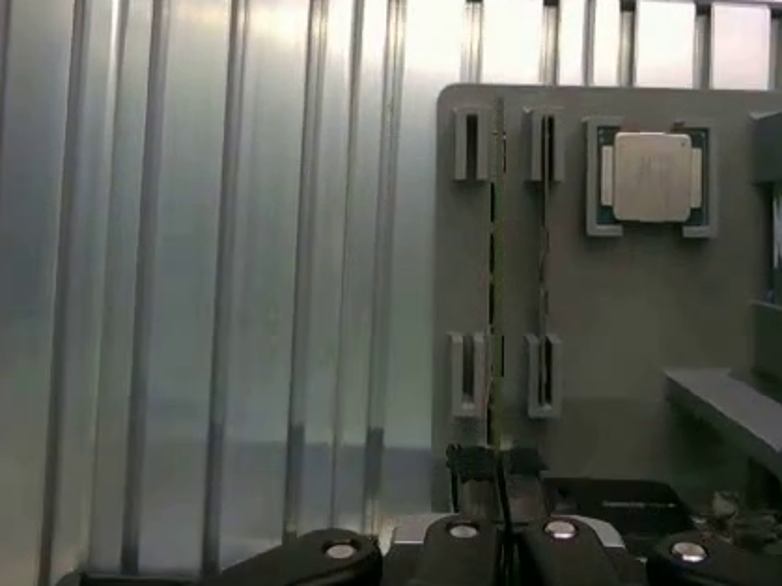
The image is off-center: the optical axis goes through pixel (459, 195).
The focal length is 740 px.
Estimate the offset from the camera to the square silver processor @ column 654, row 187 in cm, expressed along x right, y down, z forward.
(9.4, -0.4, 35.6)
